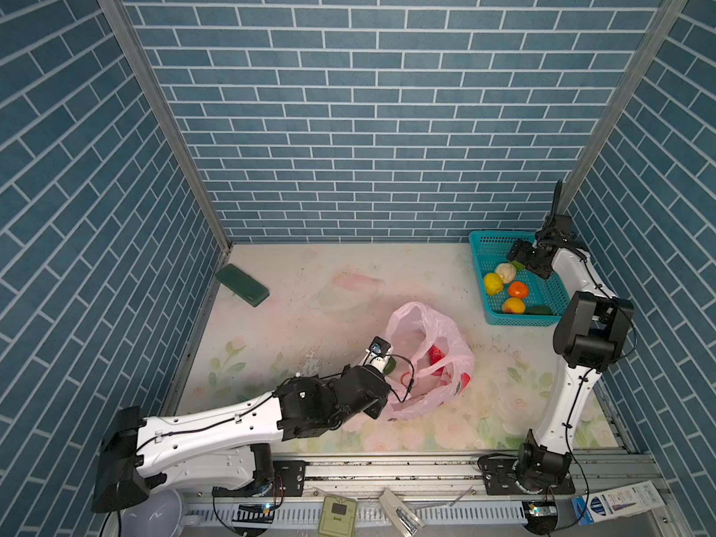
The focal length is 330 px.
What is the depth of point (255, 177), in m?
1.06
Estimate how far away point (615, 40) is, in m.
0.78
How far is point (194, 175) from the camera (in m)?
1.03
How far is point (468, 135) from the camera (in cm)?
95.6
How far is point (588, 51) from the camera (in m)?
0.80
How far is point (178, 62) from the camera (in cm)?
80.7
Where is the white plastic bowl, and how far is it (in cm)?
(162, 507), 70.9 cm
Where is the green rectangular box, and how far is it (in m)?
(239, 283), 1.110 m
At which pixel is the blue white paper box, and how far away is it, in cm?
(640, 496), 71.8 cm
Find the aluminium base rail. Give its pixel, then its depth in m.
(327, 474), 0.764 m
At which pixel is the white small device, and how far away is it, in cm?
(394, 507), 69.8 cm
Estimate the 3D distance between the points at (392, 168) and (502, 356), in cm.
65.5
